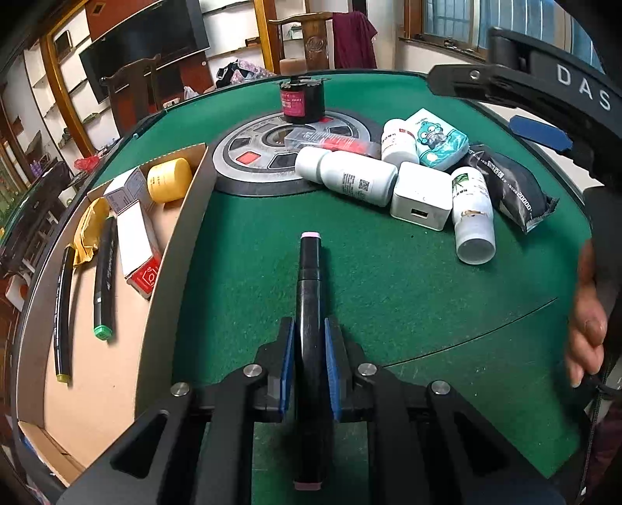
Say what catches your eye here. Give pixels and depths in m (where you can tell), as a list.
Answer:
- round grey disc (279,151): 0.242 m
- black marker (308,288): 0.127 m
- yellow jar (169,180): 0.179 m
- black jar (301,103): 0.254 m
- red-and-white carton (136,240): 0.138 m
- clear red packet (330,142)

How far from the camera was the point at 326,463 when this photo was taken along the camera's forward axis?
3.09 inches

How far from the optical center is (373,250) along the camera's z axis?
6.24 inches

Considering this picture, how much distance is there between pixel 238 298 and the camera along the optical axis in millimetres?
147

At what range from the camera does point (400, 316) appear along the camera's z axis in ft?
0.427

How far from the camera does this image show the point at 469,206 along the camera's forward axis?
5.37 inches

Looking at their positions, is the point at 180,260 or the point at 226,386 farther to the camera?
the point at 180,260

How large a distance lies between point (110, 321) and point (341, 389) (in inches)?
6.71

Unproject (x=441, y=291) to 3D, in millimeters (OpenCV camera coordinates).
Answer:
(84, 19, 135)

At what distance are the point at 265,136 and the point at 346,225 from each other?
184 millimetres

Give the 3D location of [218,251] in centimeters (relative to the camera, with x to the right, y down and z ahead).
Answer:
(-6.9, -0.7, 17.0)

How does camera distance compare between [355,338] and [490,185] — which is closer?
[355,338]

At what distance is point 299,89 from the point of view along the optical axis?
0.240m

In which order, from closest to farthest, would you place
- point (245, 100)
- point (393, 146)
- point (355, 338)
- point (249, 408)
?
point (249, 408) → point (355, 338) → point (393, 146) → point (245, 100)

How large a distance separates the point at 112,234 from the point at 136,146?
33.3 cm

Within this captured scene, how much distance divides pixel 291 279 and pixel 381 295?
0.057m

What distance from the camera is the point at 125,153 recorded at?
0.358m

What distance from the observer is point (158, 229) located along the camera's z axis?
0.187 meters
